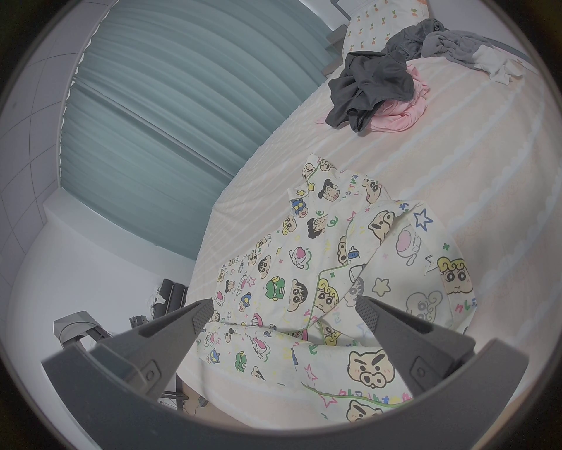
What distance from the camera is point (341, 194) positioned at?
0.26 meters

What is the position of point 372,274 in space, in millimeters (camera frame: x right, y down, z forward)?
(117, 64, 170)

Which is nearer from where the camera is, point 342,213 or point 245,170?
point 342,213

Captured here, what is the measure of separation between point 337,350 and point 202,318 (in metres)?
0.14

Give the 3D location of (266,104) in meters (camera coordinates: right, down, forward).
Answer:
(-0.122, -1.033, 1.096)

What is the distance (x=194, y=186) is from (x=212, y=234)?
88.3cm

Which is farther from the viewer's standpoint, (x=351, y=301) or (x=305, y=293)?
(x=305, y=293)

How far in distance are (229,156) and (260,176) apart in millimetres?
882

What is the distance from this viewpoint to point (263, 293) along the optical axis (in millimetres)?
304

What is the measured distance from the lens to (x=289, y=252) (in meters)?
0.31

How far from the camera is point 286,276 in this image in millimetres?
284

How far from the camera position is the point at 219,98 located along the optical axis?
3.258ft

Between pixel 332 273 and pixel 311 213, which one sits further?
pixel 311 213

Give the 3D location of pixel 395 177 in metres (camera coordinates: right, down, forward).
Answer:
(0.185, -0.075, 0.203)

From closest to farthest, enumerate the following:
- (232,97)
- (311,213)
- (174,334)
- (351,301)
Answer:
1. (174,334)
2. (351,301)
3. (311,213)
4. (232,97)

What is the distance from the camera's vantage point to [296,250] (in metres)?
0.30

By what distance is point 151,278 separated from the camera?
5.482ft

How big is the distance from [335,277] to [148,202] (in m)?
2.10

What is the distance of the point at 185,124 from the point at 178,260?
6.285ft

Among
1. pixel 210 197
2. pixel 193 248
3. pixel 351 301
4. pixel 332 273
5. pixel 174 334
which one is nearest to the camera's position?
pixel 174 334

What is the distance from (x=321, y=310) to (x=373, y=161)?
275 mm

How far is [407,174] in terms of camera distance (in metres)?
0.19

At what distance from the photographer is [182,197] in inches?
60.17
